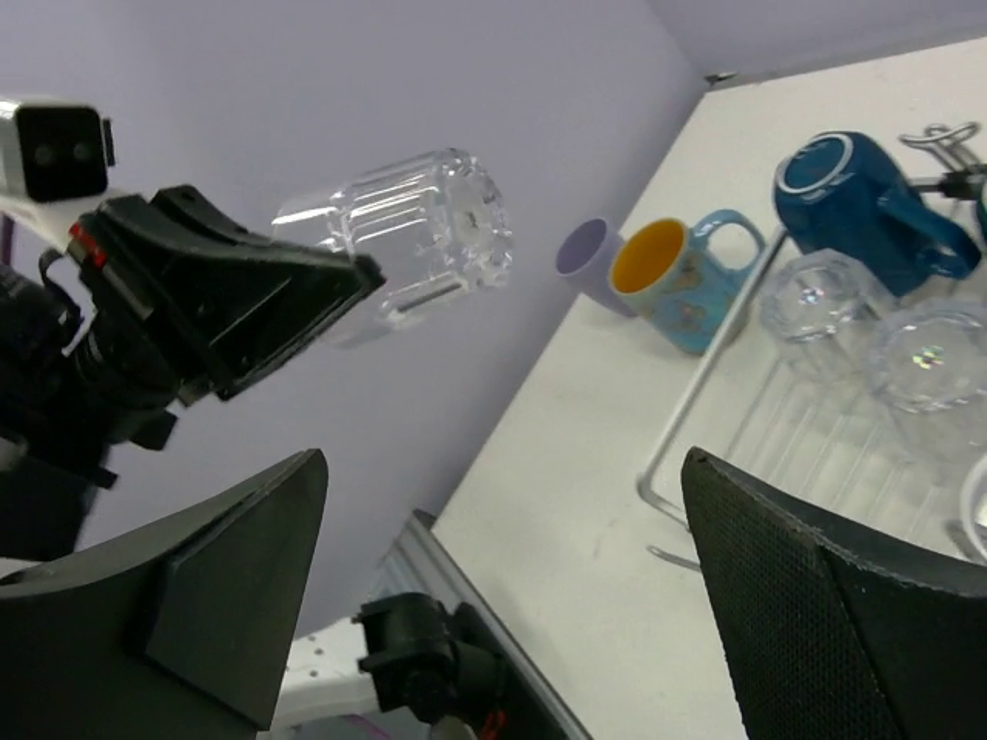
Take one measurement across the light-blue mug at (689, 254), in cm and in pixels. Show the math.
Real size ~ 10.9 cm
Endpoints: (650, 321), (714, 212)
Apparent size = sqrt((714 - 650)**2 + (321 - 212)**2) = 126 px
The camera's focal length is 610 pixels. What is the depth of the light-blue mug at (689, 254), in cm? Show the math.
Depth = focal length * real size / apparent size = 610 * 10.9 / 126 = 52.8 cm
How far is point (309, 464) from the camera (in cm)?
13.8
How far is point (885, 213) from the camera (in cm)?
37.5
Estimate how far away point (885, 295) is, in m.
0.364
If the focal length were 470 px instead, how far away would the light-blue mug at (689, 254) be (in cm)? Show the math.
Depth = focal length * real size / apparent size = 470 * 10.9 / 126 = 40.7 cm
